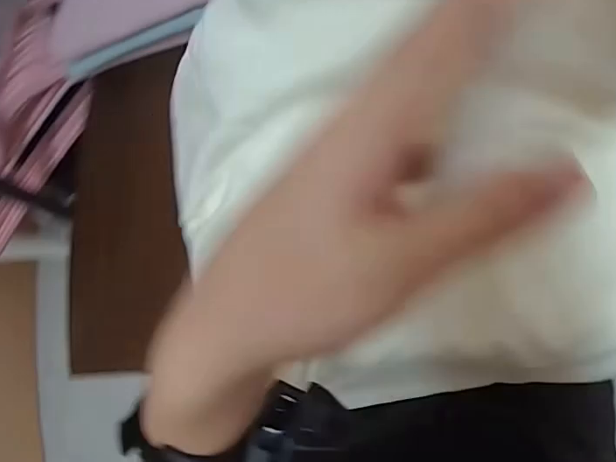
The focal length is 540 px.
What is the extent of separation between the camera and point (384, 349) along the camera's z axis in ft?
1.263

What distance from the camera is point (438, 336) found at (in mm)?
364

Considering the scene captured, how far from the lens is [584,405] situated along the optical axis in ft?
1.580

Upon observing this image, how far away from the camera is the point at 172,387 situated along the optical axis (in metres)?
0.175
